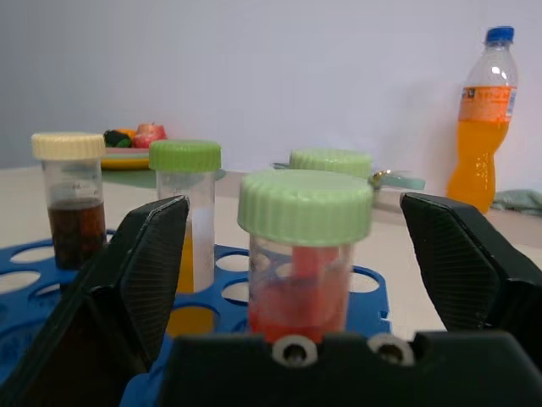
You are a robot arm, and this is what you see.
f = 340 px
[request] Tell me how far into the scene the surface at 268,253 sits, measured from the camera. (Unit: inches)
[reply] about 3.6 inches
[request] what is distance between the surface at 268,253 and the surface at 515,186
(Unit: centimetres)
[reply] about 60.4 centimetres
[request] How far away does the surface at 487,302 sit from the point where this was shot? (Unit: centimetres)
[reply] about 6.3 centimetres
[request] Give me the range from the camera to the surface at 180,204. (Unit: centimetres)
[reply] about 10.0 centimetres
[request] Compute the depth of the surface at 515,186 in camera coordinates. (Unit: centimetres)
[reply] about 54.0 centimetres
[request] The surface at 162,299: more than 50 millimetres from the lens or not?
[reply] yes
